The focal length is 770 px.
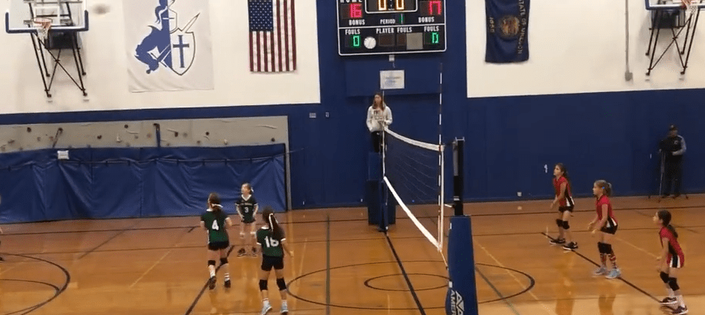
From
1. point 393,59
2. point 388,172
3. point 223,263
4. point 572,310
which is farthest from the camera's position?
point 393,59

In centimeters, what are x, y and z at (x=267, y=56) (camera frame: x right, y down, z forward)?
(-263, -310, 2378)

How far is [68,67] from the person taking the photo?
23.8 m

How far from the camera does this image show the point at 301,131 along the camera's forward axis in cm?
2407

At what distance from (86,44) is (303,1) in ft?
22.2

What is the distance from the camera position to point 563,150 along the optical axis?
79.2 feet

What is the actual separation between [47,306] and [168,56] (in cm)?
1235

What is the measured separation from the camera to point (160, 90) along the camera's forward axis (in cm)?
2391

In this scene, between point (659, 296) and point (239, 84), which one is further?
point (239, 84)

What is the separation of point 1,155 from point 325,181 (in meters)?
9.72

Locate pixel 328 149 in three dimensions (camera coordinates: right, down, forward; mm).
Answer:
(-761, -243, 24138)

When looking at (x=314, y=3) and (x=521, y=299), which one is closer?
(x=521, y=299)

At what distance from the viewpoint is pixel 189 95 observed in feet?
78.6

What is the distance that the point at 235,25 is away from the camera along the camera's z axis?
23.8 metres

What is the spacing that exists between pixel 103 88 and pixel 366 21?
8.38 meters

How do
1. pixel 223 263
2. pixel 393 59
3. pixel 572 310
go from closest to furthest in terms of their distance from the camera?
pixel 572 310, pixel 223 263, pixel 393 59

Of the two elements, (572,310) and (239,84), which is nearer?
(572,310)

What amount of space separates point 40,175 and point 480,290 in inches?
612

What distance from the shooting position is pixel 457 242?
25.3ft

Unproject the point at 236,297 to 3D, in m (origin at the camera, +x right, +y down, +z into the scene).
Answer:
(-1.91, 2.31, 12.75)

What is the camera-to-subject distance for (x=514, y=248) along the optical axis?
16.2 meters

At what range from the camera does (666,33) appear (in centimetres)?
2377

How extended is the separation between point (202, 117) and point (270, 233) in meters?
13.1
